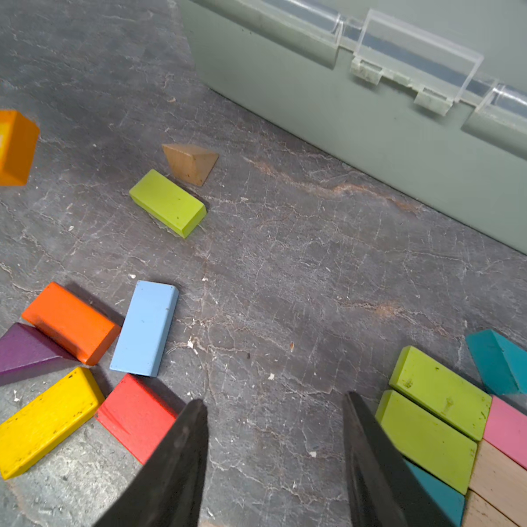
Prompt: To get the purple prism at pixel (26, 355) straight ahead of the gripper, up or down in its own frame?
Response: Down.

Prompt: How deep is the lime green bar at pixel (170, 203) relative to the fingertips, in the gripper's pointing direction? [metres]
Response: 0.176 m.

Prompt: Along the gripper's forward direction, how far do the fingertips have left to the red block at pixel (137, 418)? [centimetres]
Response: 6.2 cm.

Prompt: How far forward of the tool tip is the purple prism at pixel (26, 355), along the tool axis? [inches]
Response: 3.0 in.

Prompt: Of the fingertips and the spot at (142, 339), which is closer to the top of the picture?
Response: The spot at (142, 339).

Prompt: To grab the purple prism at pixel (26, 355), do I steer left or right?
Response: Left.

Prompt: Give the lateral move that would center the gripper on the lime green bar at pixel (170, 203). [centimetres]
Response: Left 8.8 cm.

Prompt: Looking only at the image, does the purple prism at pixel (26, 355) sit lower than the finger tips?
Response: No.

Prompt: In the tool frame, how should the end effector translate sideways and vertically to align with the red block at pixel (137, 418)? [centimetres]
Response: Left 8.7 cm, down 8.3 cm.

